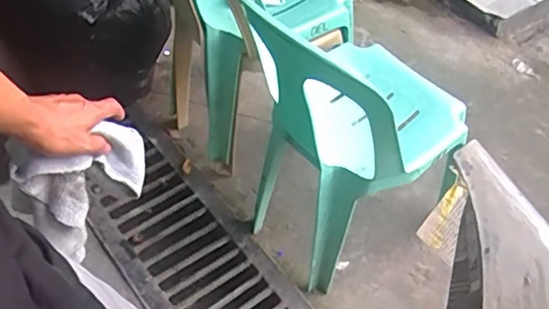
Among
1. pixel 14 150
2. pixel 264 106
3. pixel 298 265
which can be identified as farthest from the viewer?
pixel 264 106

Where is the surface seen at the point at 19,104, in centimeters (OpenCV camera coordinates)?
(-25.7, -5.1, 59.0)

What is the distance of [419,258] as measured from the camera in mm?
1446

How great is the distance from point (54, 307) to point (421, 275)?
113.1cm

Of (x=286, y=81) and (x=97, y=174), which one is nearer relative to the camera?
(x=97, y=174)

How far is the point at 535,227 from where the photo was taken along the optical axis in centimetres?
36.6

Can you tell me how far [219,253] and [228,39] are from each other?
554mm

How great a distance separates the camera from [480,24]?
2.099 m

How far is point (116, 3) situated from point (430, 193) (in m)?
0.992

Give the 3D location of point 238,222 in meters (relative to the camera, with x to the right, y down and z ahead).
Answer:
(-0.093, 0.180, 1.502)

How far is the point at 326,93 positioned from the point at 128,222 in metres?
0.690

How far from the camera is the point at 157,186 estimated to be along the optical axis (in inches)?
63.30

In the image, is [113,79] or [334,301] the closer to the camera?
[334,301]

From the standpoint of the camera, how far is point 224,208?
152.9cm

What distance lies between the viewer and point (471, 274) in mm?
398

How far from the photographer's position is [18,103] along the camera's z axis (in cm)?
59.0

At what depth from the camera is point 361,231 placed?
1.511 m

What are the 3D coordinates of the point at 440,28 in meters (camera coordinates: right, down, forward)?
(0.650, -0.493, 2.109)

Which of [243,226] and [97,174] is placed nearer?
[97,174]

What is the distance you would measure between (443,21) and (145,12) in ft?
3.875

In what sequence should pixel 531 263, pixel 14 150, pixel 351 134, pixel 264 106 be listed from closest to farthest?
pixel 531 263, pixel 14 150, pixel 351 134, pixel 264 106

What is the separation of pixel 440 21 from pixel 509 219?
189.1 centimetres

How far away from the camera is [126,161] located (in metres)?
0.754
